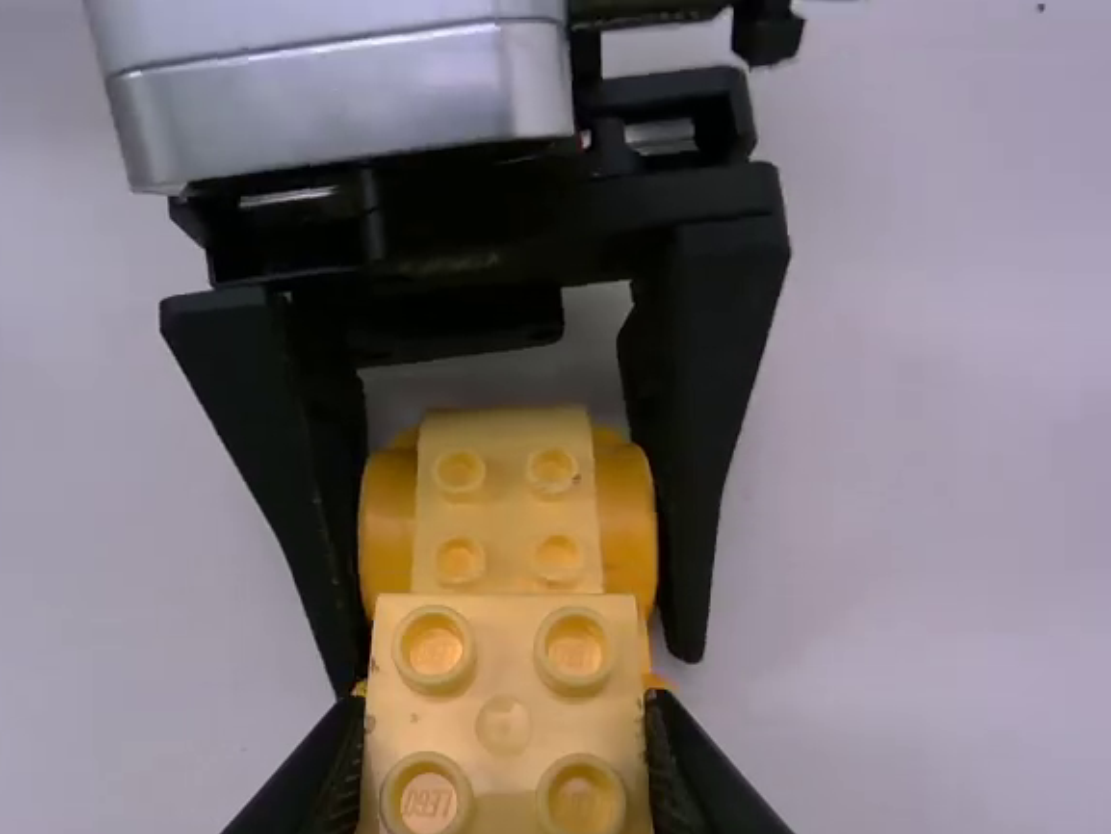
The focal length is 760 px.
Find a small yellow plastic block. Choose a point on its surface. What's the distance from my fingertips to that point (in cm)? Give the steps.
Where the fingertips would meet: pixel (502, 736), depth ≈ 9.5 cm
Small yellow plastic block: pixel (505, 782), depth ≈ 7.9 cm
Forward = object depth - fingertip depth = 7.9 - 9.5 = -1.6 cm
Right of the fingertips ≈ 0.0 cm
Down from the fingertips ≈ -0.1 cm
Distance = √(forward² + right² + down²) = √((-1.6)² + 0.0² + (-0.1)²) = 1.6 cm
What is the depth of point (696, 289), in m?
0.120
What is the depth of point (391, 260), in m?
0.121
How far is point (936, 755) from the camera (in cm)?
14.6
